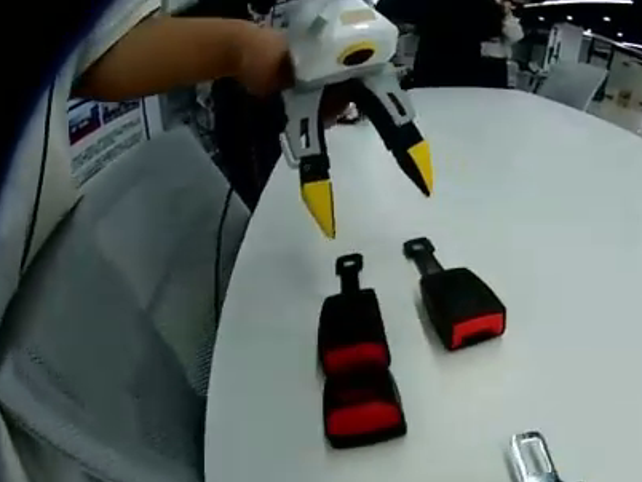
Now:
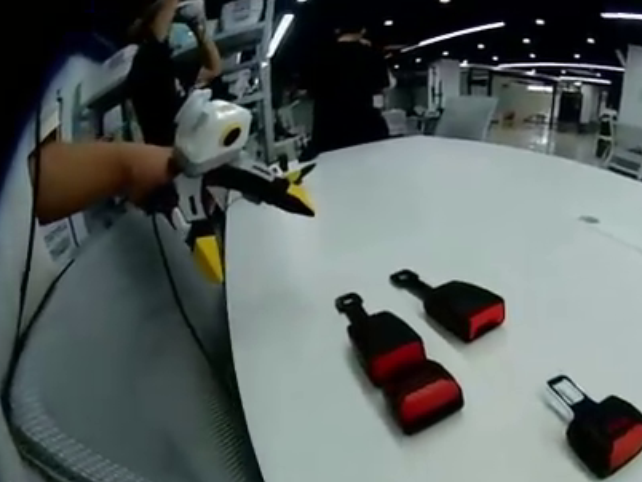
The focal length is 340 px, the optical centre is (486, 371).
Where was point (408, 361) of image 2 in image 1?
[361, 364]
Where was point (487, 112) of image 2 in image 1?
[595, 84]
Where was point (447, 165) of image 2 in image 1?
[534, 127]
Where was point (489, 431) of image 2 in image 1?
[424, 474]
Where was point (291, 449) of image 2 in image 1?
[231, 422]
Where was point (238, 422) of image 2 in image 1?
[202, 375]
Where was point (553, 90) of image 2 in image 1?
out of view
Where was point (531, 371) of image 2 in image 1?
[505, 410]
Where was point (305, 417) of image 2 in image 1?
[255, 391]
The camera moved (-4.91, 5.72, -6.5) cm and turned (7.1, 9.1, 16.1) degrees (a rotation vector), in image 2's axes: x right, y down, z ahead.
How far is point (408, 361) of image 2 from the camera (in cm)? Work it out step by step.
Same point in image 1: (361, 364)
Lens distortion: too large to triangulate
Depth by eye ≈ 26.7 cm
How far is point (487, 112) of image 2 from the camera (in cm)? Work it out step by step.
Same point in image 1: (595, 84)
Lens distortion: too large to triangulate
Depth by eye ≈ 121.7 cm
